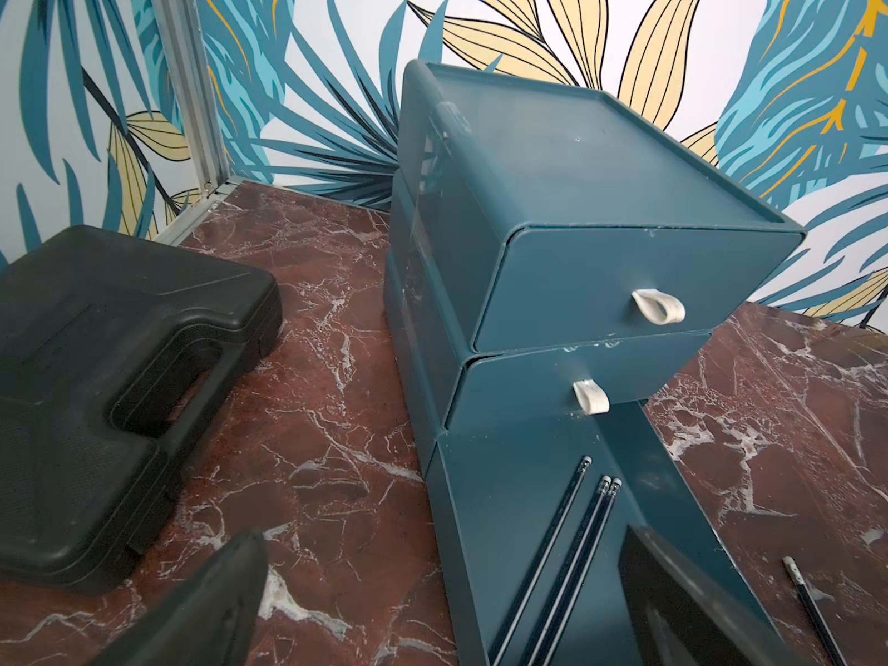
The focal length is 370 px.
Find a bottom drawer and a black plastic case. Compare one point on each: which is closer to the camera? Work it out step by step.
Bottom drawer: at (497, 476), depth ≈ 31.5 cm
Black plastic case: at (59, 365), depth ≈ 24.1 cm
Comparison: 24.1 < 31.5
Answer: black plastic case
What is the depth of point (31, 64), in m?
0.320
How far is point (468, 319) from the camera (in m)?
0.191
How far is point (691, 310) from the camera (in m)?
0.227
